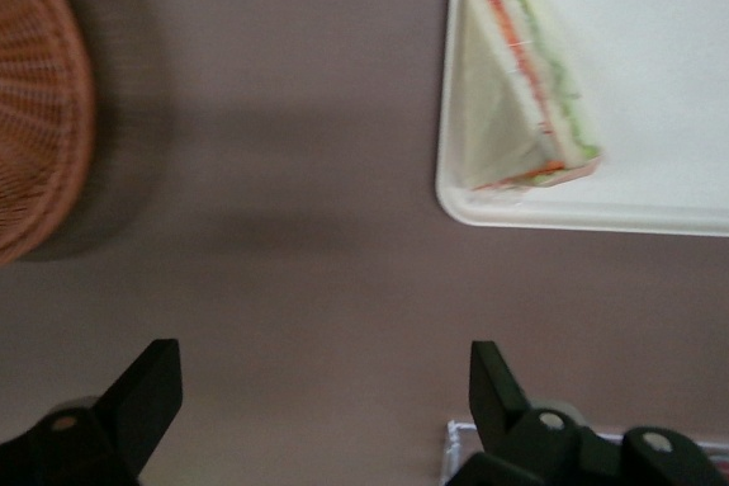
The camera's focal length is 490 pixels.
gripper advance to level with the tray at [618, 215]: 21.9 centimetres.
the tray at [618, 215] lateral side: Right.
